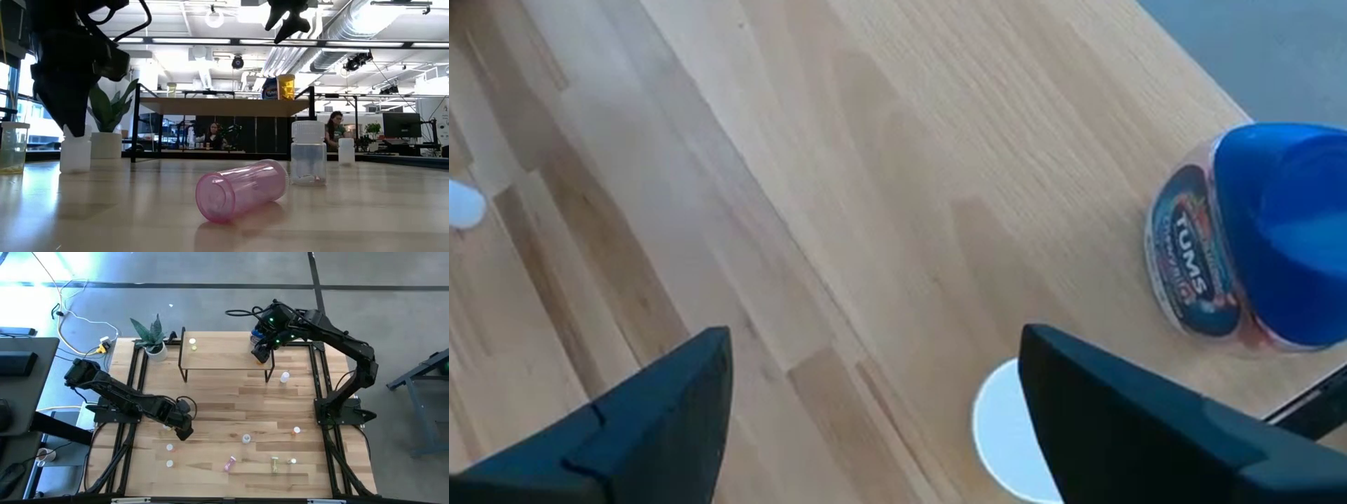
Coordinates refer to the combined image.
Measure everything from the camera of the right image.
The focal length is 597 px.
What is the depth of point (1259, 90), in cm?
125.3
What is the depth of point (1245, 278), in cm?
17.7
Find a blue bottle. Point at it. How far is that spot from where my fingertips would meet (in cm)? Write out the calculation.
Where the fingertips would meet: pixel (886, 348), depth ~ 10.9 cm
Blue bottle: pixel (1283, 236), depth ~ 16.5 cm
Forward = object depth - fingertip depth = 16.5 - 10.9 = 5.6 cm
Right of the fingertips ~ 11.7 cm
Down from the fingertips ~ -2.2 cm
Distance = sqrt(forward**2 + right**2 + down**2) = sqrt(5.6**2 + 11.7**2 + (-2.2)**2) = 13.2 cm
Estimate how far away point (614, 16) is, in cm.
50.5
